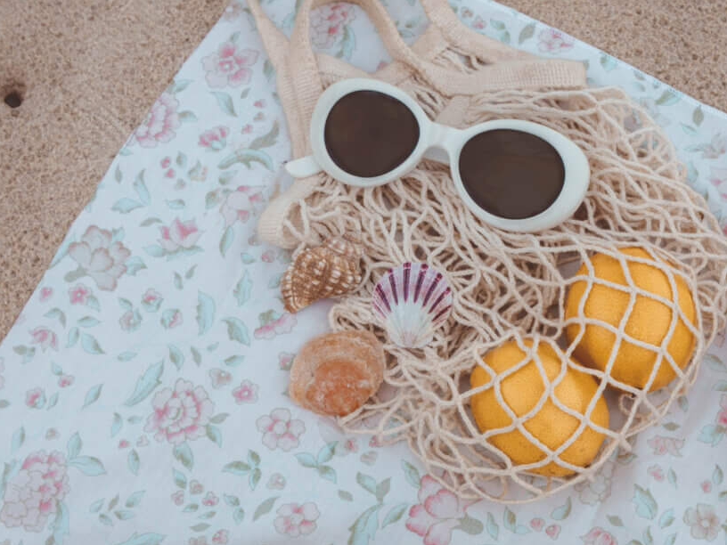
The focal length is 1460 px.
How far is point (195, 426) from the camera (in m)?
0.672
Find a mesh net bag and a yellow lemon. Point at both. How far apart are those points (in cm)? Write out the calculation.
Mesh net bag: pixel (510, 295), depth ≈ 64.9 cm
Yellow lemon: pixel (632, 318), depth ≈ 61.5 cm
Gap in the image plane ≈ 5.3 cm
Depth gap = 64.9 - 61.5 = 3.4 cm
Distance = sqrt(gap in the image plane^2 + depth gap^2) = sqrt(5.3^2 + 3.4^2) = 6.3 cm
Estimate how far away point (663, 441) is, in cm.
66.9
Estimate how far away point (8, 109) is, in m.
0.735
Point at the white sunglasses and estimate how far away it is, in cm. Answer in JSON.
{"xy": [473, 157], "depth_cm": 65.2}
